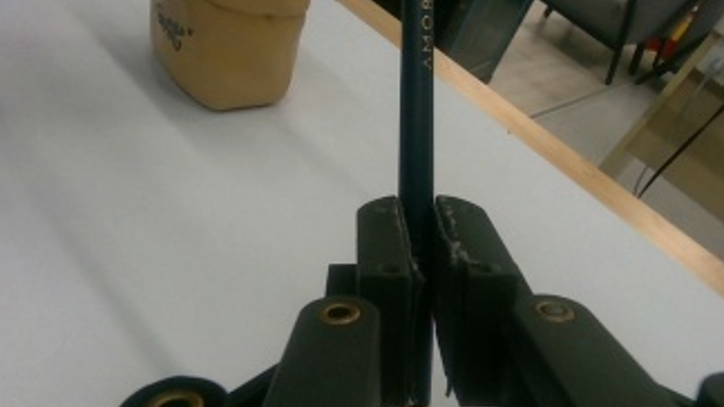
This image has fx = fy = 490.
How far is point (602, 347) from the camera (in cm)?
6.4
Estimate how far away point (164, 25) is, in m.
0.25
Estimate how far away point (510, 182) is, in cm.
33.1
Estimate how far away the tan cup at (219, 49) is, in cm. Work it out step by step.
Actual span: about 7.5 cm
Endpoints: (155, 49), (296, 49)
Apparent span = 296 - 155 = 141 px
Distance from the camera = focal length * actual span / apparent span = 490 * 7.5 / 141 = 26.1 cm
